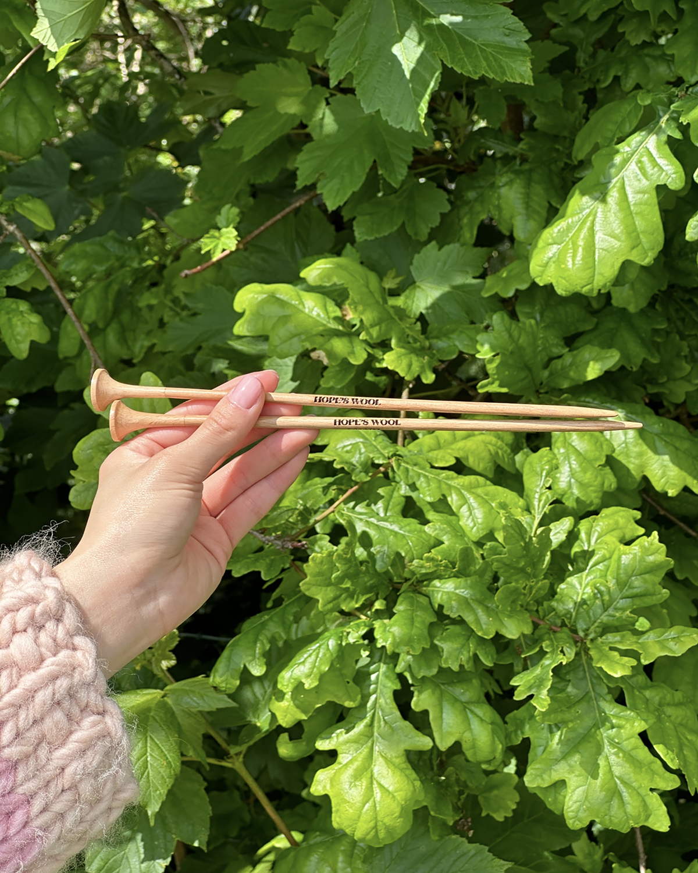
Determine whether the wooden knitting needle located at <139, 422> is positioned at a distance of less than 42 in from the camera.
Yes.

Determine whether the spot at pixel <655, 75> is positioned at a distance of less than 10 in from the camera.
No.

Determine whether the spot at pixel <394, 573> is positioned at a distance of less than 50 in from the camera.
Yes.

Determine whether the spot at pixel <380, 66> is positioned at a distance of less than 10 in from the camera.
No.

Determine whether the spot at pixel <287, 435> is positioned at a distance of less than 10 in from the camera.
No.

